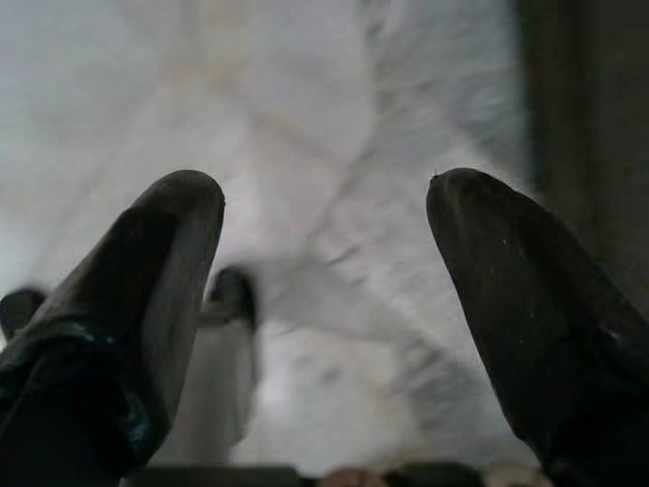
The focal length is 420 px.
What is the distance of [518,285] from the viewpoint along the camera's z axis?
67 millimetres

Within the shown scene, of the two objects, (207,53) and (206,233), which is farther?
(207,53)

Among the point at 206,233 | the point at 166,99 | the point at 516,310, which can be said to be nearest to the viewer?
the point at 516,310

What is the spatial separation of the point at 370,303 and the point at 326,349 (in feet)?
0.332

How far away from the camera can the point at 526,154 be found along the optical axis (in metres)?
0.751

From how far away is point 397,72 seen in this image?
661mm

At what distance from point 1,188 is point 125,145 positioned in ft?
0.590

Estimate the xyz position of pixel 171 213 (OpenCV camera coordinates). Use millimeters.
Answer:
(-26, -5, 72)

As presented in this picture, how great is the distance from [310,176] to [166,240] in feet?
1.910

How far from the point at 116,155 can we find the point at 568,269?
650mm

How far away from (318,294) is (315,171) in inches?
7.53

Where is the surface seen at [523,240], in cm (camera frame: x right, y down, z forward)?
(3.2, -0.1, 6.8)

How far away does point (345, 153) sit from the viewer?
2.114 feet

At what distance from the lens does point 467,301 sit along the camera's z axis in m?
0.086

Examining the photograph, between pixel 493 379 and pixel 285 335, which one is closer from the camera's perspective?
pixel 493 379

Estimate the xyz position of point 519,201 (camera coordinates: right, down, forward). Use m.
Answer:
(0.035, -0.008, 0.075)

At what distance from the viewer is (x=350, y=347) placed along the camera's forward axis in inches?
26.63

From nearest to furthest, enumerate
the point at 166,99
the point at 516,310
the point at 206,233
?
1. the point at 516,310
2. the point at 206,233
3. the point at 166,99

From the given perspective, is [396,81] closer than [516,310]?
No

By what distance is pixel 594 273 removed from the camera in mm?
62

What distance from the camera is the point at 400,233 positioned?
2.185 ft

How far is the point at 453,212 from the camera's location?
8.9cm

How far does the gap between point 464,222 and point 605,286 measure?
2.9 centimetres
